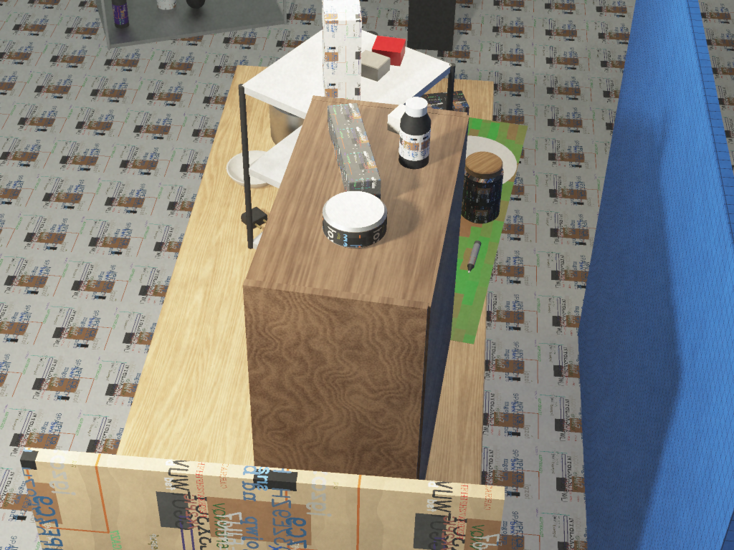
The distance between the lens and the plug near 256,218 is 2.42 metres.
Between the spot at 628,234 and the spot at 432,415, the one closer to the camera is the spot at 432,415.
Along the optical axis, the jar near 482,187 is offset behind the can near 354,219 by 0.72 metres.
From the lens, the spot at 12,48 is about 4.30 metres away.
The camera sees the box near 353,150 at a depth of 1.77 metres.
The distance between the lens and the spot at 494,191 is 2.40 metres.
